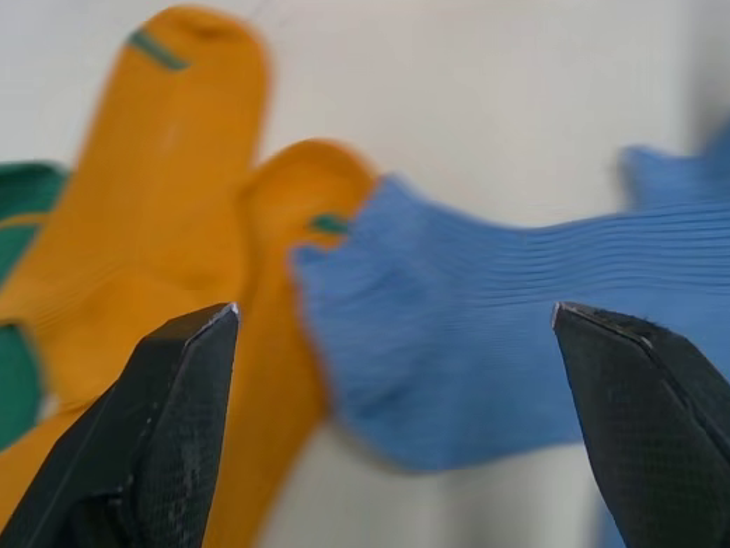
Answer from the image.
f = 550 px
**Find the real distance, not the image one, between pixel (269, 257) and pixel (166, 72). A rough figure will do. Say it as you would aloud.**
One hundred thirty-three millimetres

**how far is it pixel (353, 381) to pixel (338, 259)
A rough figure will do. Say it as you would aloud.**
Forty-one millimetres

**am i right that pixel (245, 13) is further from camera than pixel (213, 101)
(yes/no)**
Yes

